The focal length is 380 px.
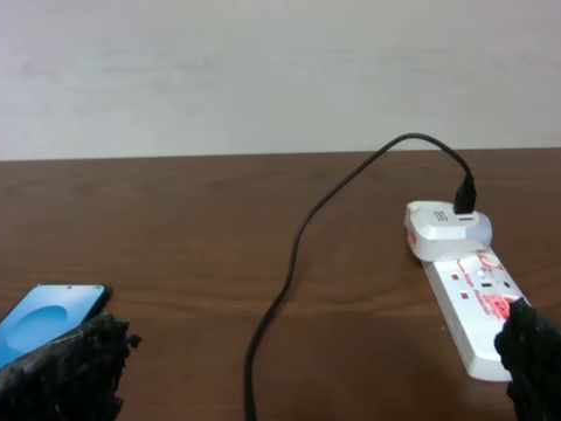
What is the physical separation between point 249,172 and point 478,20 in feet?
1.263

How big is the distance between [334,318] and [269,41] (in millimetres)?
402

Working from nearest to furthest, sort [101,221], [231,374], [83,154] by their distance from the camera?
[231,374]
[101,221]
[83,154]

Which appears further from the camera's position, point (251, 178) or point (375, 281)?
point (251, 178)

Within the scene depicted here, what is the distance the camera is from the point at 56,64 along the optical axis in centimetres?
57.4

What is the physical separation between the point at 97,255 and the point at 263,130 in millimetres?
307

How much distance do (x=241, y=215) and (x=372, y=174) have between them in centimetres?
20.2

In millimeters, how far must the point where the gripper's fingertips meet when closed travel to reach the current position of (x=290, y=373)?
199

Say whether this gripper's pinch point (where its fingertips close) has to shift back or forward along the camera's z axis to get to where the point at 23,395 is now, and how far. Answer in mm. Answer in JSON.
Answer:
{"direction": "back", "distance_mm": 29}

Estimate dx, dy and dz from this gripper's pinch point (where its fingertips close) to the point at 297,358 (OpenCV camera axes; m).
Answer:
(0.007, 0.077, 0.191)

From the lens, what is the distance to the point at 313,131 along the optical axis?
23.63 inches

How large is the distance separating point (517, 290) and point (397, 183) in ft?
0.798

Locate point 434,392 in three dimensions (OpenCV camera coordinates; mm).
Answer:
(105, 124, 251)

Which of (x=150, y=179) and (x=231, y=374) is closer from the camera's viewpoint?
(x=231, y=374)

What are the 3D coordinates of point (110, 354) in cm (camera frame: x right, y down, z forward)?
(-3.8, 3.2, 8.6)

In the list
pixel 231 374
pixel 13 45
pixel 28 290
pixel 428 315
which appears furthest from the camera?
pixel 13 45

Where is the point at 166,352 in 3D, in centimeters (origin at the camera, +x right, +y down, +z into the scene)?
(-8.8, 11.0, 30.0)

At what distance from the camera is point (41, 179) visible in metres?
0.594

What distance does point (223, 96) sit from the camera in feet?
1.909

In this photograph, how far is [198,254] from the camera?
0.406 metres

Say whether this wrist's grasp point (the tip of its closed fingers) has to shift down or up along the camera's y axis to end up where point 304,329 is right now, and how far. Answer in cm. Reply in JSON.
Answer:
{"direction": "down", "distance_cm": 6.2}

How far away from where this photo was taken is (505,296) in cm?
28.4

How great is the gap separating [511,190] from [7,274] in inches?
23.25

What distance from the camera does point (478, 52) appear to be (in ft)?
1.715

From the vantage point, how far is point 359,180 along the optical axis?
1.716 feet

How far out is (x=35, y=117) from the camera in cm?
61.8
